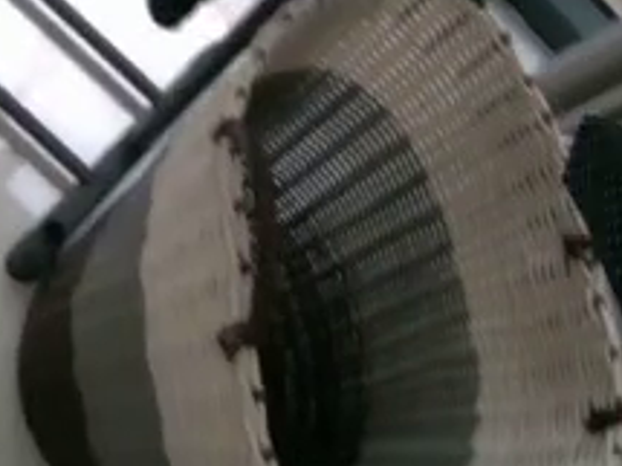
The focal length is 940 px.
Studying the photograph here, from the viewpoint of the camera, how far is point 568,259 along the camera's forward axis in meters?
0.77

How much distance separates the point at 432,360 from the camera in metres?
0.87

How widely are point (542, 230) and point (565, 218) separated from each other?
0.088 feet

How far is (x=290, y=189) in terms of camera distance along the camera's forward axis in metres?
0.94

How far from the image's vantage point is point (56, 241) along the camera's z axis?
0.92 metres

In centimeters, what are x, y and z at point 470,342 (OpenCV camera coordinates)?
(13.0, 9.1, 84.0)

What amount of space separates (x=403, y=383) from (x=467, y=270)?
12.6 centimetres

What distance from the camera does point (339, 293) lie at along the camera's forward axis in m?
0.95

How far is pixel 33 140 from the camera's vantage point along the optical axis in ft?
3.20

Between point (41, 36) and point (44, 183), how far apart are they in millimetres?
180

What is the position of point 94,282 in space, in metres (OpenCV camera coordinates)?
(-0.175, 0.040, 0.743)

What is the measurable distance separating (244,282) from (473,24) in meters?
0.35

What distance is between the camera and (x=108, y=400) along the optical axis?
2.359ft

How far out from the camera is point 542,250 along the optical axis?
787 millimetres

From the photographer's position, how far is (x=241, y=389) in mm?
559

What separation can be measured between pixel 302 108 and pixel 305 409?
29.9 cm

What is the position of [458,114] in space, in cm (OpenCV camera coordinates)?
(12.2, -10.3, 83.0)
